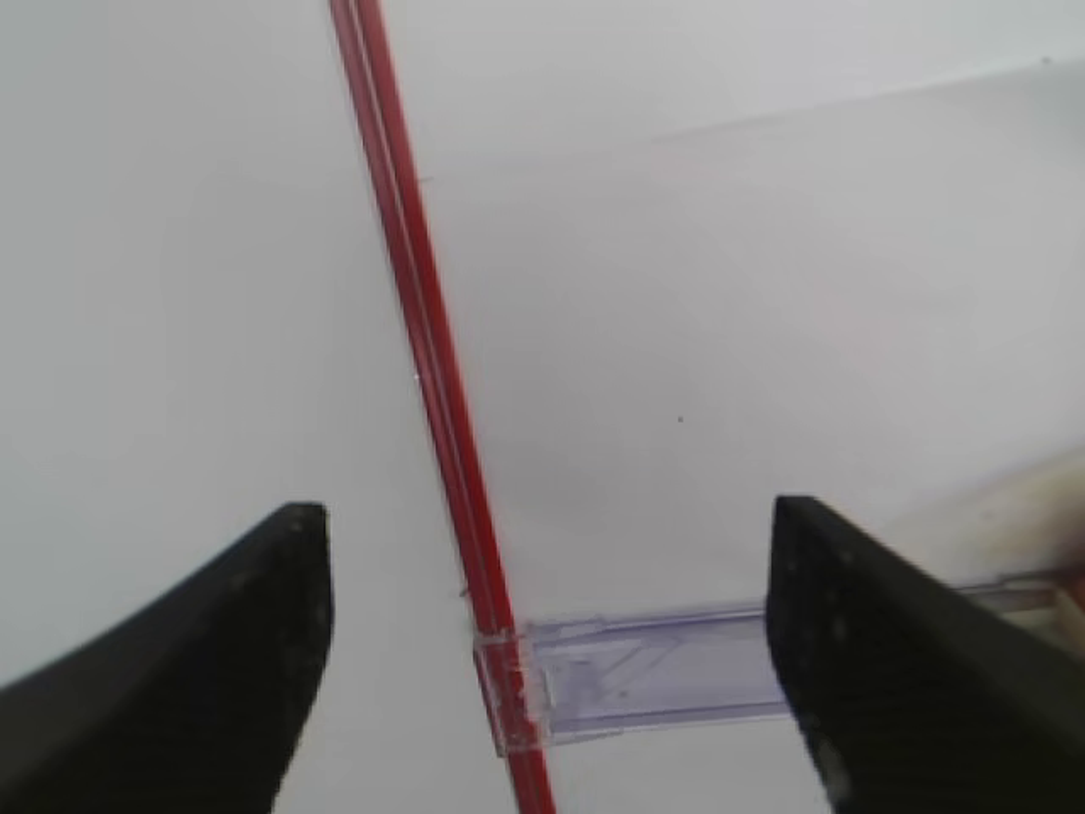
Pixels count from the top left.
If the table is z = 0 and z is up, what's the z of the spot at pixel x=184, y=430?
It's 0.0 centimetres up.
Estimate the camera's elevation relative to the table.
It's 19.3 centimetres up.
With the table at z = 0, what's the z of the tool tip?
I'd estimate 9.1 centimetres.
